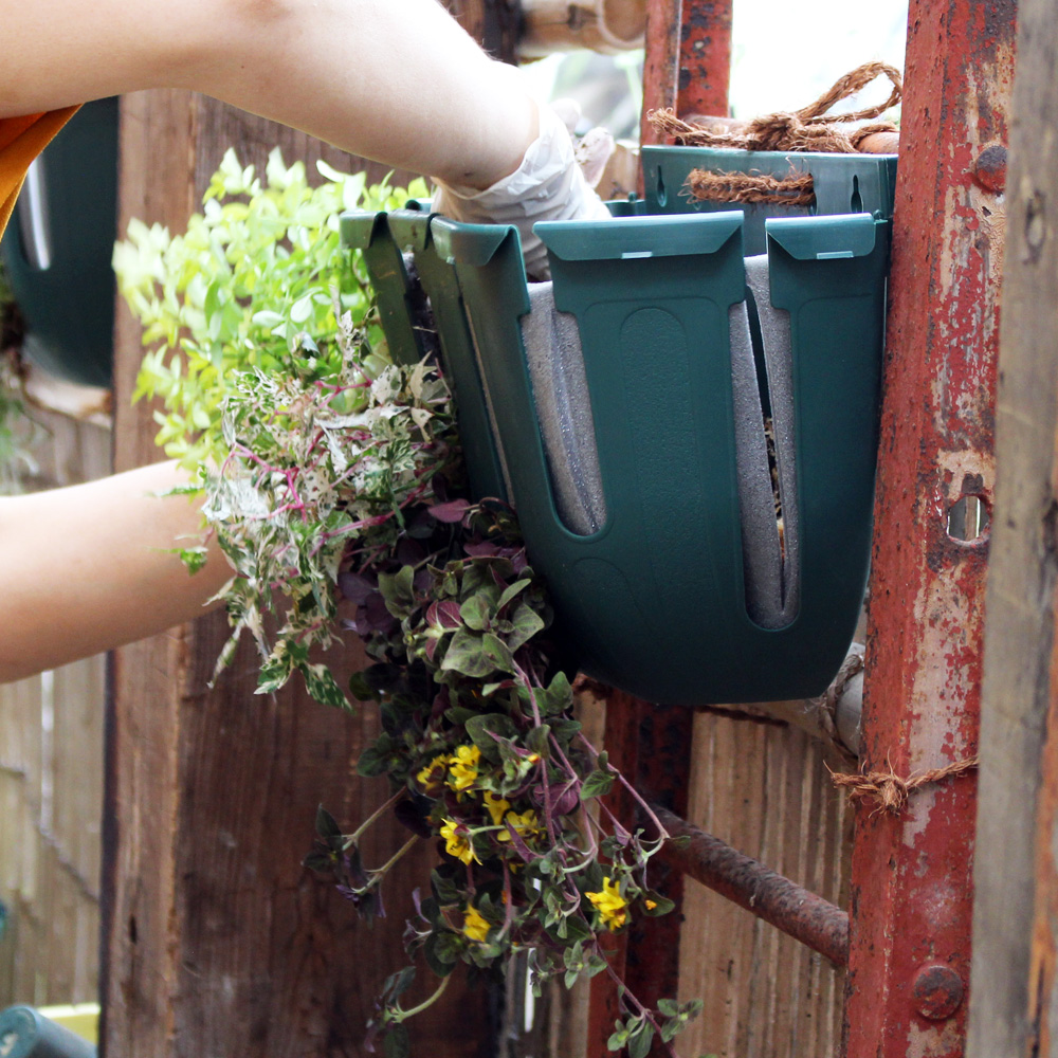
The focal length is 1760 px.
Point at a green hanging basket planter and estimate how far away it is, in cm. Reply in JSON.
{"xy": [669, 431], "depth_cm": 93.3}
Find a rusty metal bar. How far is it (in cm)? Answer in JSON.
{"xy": [756, 888], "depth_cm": 114.9}
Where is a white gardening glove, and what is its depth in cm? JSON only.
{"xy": [530, 194], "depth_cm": 101.5}
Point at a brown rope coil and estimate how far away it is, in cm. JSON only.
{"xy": [796, 122], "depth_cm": 104.6}
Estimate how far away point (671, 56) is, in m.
1.286
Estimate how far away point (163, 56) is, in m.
0.928
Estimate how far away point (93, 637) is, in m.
1.225
